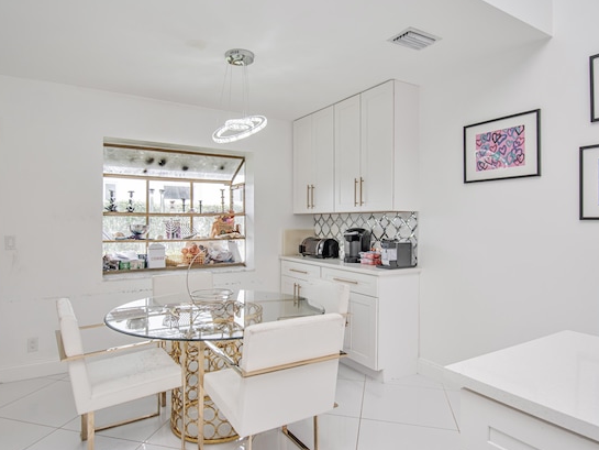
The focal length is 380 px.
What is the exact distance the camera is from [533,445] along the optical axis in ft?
3.11

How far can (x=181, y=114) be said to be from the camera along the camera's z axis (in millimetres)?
3698

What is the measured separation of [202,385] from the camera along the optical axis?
205 cm

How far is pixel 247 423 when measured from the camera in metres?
1.66

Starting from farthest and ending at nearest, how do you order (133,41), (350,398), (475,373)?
(350,398) → (133,41) → (475,373)

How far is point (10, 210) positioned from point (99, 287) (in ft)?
3.08

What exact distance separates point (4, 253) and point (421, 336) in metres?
3.50

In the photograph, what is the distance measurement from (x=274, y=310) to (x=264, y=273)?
172cm

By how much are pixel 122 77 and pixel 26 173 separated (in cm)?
112

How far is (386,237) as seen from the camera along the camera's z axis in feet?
11.8

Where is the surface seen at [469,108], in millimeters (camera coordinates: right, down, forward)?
(1293, -887, 2916)

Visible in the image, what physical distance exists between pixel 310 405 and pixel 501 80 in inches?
97.6

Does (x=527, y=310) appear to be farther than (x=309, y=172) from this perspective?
No

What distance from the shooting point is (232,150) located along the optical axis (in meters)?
4.03

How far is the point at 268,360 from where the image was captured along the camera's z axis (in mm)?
1614

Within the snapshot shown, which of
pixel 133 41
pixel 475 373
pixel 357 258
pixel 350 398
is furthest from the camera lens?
pixel 357 258

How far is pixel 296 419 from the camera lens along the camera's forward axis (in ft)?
5.86

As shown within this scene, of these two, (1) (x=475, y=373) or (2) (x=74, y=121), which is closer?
(1) (x=475, y=373)

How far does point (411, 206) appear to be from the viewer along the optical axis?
3.26m

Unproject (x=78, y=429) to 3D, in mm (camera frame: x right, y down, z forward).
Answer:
(-1373, 1269, 2300)

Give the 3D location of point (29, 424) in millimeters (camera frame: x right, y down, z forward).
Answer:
(-1731, 1272, 2356)

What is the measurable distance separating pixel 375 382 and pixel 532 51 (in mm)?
2641

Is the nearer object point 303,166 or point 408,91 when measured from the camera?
point 408,91
